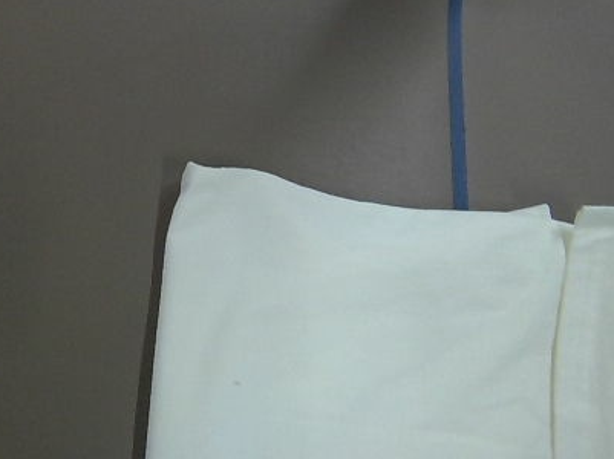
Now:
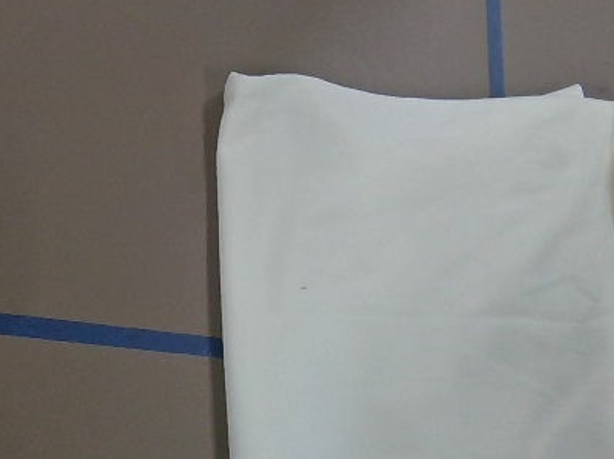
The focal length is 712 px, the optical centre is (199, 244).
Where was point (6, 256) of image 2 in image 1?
out of view
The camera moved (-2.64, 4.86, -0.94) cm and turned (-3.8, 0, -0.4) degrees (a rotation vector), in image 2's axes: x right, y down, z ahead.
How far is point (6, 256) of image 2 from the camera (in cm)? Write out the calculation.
In image 1: out of view, so can't triangulate
Estimated depth ≈ 33.8 cm
